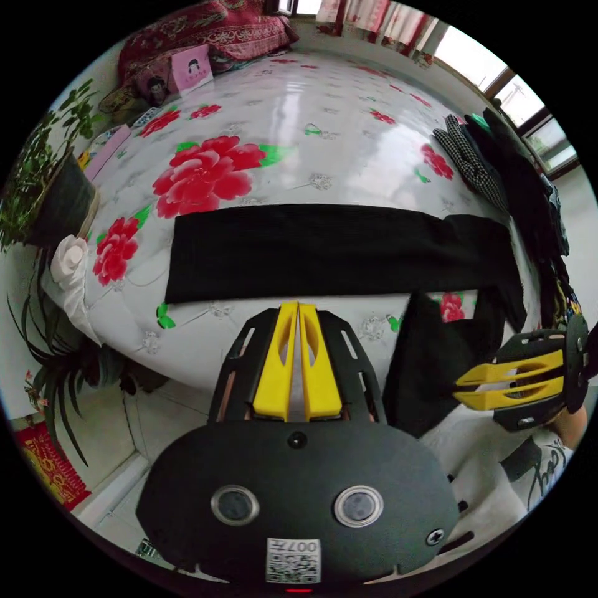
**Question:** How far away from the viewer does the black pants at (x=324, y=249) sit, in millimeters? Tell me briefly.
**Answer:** In camera coordinates, the black pants at (x=324, y=249) has a depth of 258 mm.

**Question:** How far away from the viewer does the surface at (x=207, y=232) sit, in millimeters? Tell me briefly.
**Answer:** In camera coordinates, the surface at (x=207, y=232) has a depth of 241 mm.

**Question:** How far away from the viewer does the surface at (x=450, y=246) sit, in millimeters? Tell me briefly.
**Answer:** In camera coordinates, the surface at (x=450, y=246) has a depth of 285 mm.

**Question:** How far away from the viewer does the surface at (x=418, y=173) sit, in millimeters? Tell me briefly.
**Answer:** In camera coordinates, the surface at (x=418, y=173) has a depth of 311 mm.

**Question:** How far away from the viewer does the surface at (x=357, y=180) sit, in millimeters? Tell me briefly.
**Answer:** In camera coordinates, the surface at (x=357, y=180) has a depth of 284 mm.

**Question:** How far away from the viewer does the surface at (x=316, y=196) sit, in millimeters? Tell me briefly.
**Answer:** In camera coordinates, the surface at (x=316, y=196) has a depth of 270 mm.

